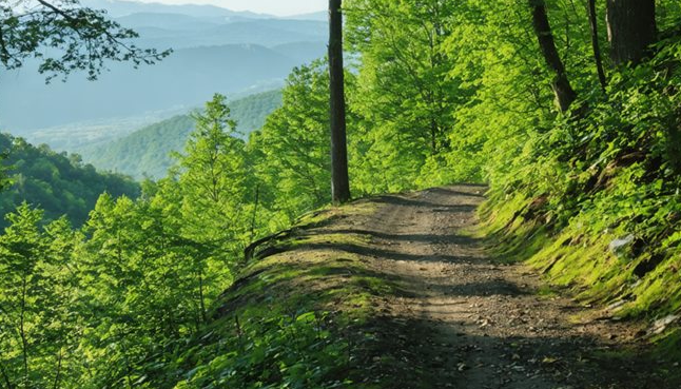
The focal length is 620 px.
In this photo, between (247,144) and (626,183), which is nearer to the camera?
(626,183)

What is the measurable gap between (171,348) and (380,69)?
73.0 ft

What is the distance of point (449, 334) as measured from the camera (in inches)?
275

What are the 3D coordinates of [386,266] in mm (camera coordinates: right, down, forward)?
(747, 1204, 10733)

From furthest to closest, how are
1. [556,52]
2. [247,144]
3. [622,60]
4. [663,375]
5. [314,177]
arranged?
[247,144], [314,177], [556,52], [622,60], [663,375]

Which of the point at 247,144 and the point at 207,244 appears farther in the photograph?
the point at 247,144

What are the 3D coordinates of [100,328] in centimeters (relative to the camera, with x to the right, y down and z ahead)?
(-322, 180, 815)

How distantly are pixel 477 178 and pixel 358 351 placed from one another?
73.6 feet

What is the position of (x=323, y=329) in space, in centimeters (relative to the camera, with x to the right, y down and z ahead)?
(-20, 144, 673)

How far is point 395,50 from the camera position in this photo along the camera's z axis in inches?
1100

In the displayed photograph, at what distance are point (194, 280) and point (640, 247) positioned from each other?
299 inches

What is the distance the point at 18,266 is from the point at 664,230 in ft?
23.1

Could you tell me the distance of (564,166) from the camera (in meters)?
10.1

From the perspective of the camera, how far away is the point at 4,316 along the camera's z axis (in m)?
8.23

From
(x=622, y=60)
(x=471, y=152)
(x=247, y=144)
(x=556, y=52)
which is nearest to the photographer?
(x=622, y=60)

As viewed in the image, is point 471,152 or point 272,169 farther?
point 272,169

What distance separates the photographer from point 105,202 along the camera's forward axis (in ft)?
97.0

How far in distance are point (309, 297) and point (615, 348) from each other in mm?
3671

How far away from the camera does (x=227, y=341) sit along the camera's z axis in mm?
6535

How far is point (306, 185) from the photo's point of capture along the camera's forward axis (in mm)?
29953

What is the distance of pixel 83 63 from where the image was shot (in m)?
7.98

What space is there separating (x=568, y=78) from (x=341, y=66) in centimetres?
628

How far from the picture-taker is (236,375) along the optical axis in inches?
217
